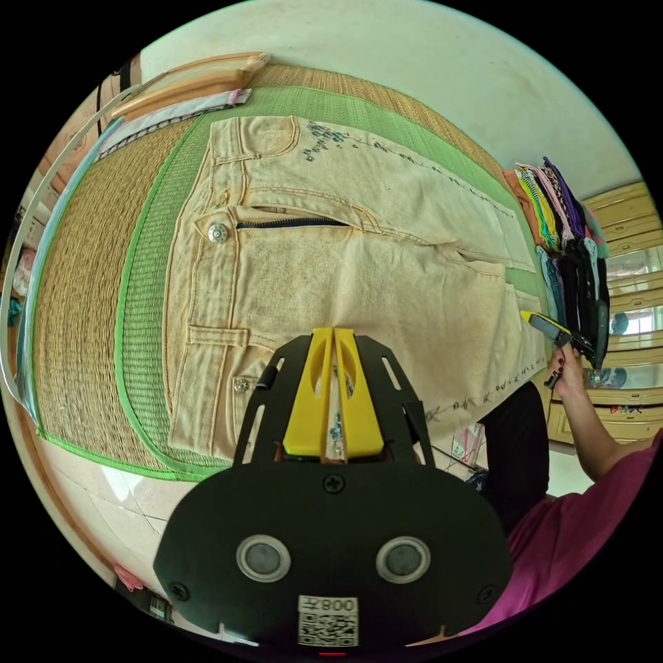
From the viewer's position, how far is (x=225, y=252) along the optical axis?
0.779ft

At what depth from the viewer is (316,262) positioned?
27.8 cm

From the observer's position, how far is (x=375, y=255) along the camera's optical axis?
306 mm

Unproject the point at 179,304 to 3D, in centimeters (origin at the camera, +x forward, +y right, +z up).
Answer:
(21.8, -22.0, 4.6)

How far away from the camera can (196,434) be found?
21.2 centimetres

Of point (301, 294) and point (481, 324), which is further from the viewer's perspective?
point (481, 324)

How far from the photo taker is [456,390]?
36.5 cm

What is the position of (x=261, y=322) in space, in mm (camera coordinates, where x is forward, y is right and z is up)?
(252, -103, 20)

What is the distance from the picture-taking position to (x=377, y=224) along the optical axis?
0.991 ft

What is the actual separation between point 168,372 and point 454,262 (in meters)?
0.58

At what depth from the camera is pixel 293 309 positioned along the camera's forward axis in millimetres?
266

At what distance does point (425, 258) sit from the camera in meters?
0.34

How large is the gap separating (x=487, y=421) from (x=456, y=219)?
0.77 metres

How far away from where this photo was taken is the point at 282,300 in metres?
0.26

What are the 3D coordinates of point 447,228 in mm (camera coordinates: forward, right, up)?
(371, 258, 253)

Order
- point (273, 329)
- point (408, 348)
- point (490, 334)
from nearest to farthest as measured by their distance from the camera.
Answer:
point (273, 329)
point (408, 348)
point (490, 334)

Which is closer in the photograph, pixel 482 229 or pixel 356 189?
pixel 356 189

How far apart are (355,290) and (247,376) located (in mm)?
200

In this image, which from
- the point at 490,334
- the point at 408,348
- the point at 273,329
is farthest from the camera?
the point at 490,334

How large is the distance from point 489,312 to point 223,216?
0.60m

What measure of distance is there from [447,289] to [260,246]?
361 mm

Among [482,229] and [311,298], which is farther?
[482,229]

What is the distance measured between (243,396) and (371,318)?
0.22 meters
